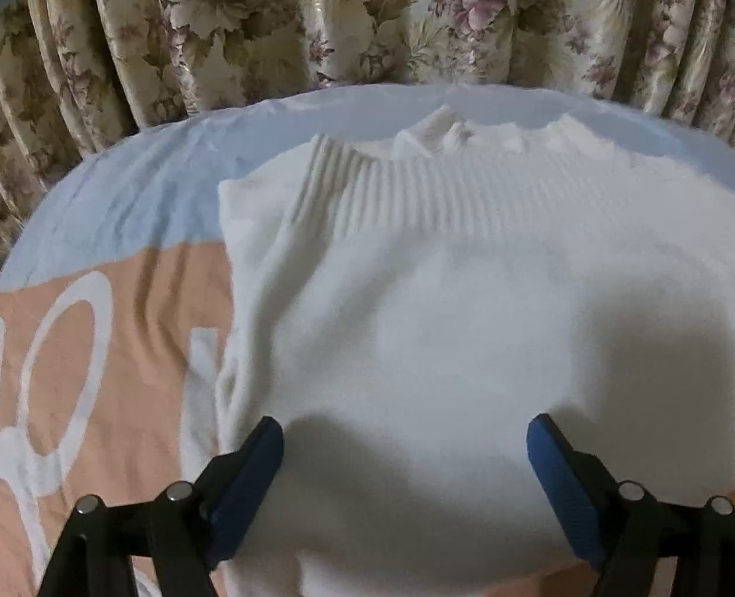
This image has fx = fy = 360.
From the camera's point of view, is the flowered curtain at (403,13) or the white knitted sweater at (461,345) farther away?
=> the flowered curtain
Which is nearest the camera out of the surface at (323,528) and the surface at (281,300)?
=> the surface at (323,528)
Checking: how far is the surface at (295,588) from my camera right now, in mm?
=> roughly 89 millimetres
Is the surface at (182,499) farther from the camera than the surface at (234,380)? Write 1 for yes and 0 for no.
=> 0
Depth estimate for the surface at (242,241), please. Measure in mm.
=> roughly 176 millimetres
Estimate the distance from the camera to the surface at (342,50). Measure in mm.
=> roughly 460 millimetres
Estimate how far the surface at (234,380) lies from the flowered curtain at (403,13) in the physical scene. Measure in mm.
=> roughly 609 millimetres
Calculate the distance from the surface at (342,50) to the white knitted sweater at (461,345). Measure in mm.
=> roughly 525 millimetres
